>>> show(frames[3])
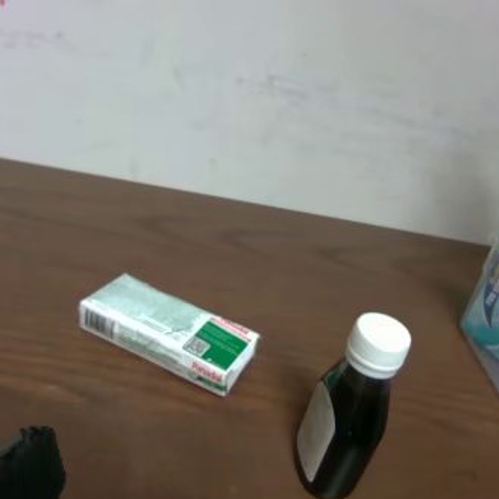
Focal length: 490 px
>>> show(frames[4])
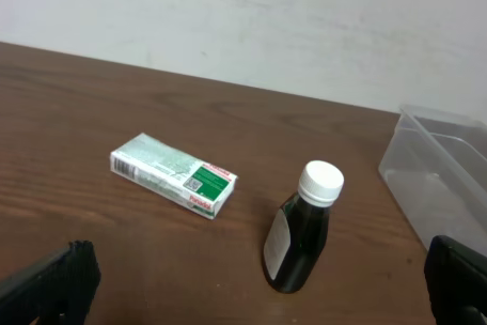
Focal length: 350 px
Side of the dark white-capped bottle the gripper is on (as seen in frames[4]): left
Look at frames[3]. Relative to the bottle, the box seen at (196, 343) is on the left in the image.
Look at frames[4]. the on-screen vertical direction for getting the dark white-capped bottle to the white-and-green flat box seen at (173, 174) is up
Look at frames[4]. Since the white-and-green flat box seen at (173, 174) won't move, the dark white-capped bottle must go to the left in the image to meet it.
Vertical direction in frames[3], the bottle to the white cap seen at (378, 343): up.
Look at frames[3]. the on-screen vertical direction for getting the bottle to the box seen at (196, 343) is up
